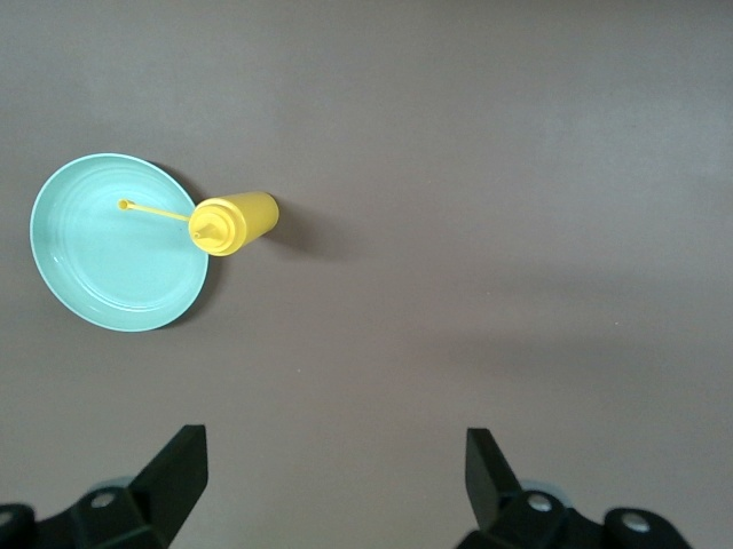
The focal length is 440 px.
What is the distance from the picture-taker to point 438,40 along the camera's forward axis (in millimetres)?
453

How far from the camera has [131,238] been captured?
0.50m

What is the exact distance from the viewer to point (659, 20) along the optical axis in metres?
0.45

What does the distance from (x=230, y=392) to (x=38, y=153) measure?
34.8cm

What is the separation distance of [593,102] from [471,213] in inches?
6.70

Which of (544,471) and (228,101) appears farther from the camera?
(544,471)

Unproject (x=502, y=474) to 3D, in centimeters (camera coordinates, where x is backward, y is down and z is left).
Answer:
(-11.7, 5.3, -3.5)

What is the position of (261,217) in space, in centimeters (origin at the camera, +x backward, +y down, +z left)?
(-41.9, -5.5, 10.1)

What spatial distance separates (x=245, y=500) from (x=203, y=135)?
461 mm

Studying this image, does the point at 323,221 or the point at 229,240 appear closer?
the point at 229,240

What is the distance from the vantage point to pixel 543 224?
492mm

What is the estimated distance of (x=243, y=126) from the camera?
476mm

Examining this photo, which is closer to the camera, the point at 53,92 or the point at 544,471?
the point at 53,92

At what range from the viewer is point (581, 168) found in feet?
1.57

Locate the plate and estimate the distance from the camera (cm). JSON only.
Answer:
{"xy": [109, 269], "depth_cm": 50.6}

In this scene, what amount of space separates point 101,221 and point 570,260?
0.53 metres

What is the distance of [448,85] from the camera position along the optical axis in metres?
0.46

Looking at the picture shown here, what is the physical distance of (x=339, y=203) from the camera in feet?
1.61
